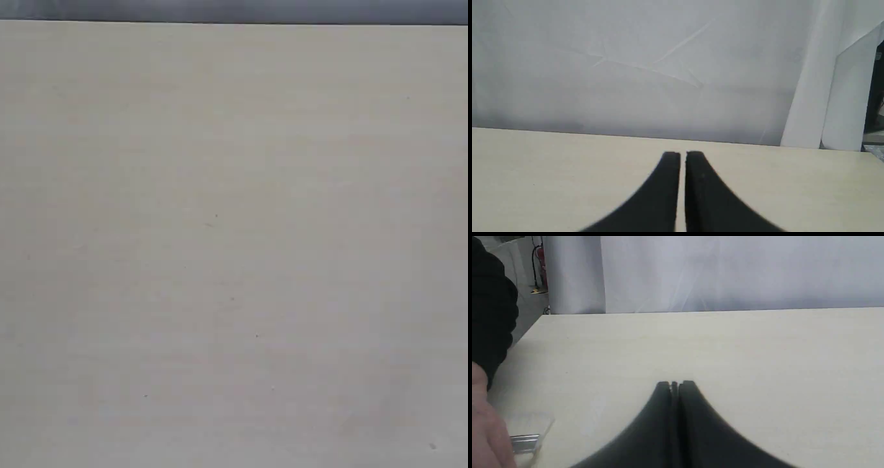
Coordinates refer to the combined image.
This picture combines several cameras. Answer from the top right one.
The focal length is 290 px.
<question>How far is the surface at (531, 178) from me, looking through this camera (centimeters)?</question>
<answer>50.4 cm</answer>
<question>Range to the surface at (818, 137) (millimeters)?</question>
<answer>701 mm</answer>
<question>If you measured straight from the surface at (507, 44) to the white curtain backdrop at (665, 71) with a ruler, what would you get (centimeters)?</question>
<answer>37.0 cm</answer>
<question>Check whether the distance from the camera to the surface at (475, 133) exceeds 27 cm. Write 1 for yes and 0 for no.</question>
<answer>1</answer>
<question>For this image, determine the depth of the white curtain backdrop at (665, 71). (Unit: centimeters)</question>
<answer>68.9 cm</answer>
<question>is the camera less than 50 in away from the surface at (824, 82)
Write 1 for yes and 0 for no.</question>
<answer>1</answer>
